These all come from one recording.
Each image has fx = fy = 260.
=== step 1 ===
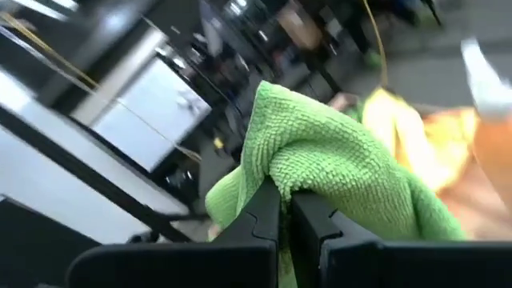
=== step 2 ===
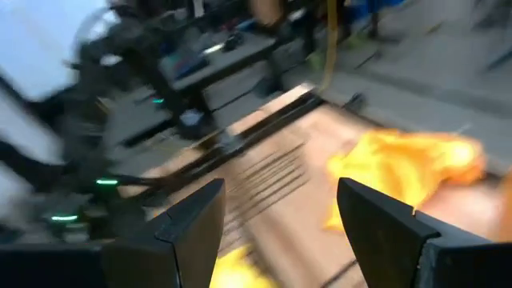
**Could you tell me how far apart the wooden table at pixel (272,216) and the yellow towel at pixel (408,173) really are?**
0.28 meters

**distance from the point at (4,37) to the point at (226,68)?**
2.91 meters

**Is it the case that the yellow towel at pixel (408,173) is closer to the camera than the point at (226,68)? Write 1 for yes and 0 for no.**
1

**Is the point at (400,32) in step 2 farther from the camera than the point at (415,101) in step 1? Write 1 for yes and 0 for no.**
1

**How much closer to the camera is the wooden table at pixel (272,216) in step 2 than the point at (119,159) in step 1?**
2.96 meters

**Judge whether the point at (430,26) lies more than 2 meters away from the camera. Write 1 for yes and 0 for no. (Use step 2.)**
1

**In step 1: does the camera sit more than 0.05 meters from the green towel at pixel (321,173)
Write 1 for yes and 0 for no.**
1

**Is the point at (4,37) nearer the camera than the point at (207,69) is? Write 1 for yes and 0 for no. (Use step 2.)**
0

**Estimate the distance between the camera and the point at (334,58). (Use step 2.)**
3.26 meters

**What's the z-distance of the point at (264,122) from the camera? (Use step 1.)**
0.11 meters

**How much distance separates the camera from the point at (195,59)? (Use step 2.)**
1.12 meters

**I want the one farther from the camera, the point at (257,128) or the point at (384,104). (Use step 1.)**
the point at (384,104)

